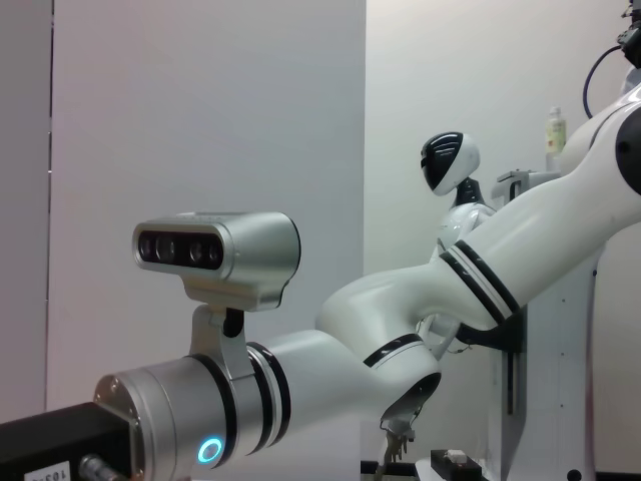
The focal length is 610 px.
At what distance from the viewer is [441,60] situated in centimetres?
255.1

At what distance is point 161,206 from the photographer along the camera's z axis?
30.90 inches

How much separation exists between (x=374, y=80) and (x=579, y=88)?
2.766 feet

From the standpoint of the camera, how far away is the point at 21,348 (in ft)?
2.401

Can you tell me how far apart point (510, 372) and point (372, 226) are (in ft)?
2.804

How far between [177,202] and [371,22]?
6.613 feet

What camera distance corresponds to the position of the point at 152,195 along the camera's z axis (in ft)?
2.577

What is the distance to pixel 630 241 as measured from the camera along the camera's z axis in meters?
2.576

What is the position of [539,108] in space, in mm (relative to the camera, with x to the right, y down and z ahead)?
(934, -558, 2548)

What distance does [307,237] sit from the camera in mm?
779

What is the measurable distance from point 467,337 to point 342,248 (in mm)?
1313

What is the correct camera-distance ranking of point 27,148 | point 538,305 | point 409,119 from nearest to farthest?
1. point 27,148
2. point 538,305
3. point 409,119

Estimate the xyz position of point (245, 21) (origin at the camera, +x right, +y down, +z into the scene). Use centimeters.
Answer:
(-8.7, -28.5, 78.9)

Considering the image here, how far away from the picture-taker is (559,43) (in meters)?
2.529

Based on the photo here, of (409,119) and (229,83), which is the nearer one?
(229,83)

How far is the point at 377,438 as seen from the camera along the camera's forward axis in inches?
98.13

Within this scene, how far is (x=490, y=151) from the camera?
2.560m

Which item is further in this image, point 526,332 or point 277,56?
point 526,332

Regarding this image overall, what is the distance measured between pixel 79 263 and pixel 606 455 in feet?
8.404

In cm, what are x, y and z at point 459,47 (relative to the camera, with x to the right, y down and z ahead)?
(60.2, -81.1, 254.2)

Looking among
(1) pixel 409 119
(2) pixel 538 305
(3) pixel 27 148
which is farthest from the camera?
(1) pixel 409 119

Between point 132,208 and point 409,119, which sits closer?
point 132,208

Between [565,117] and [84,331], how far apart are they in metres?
2.294
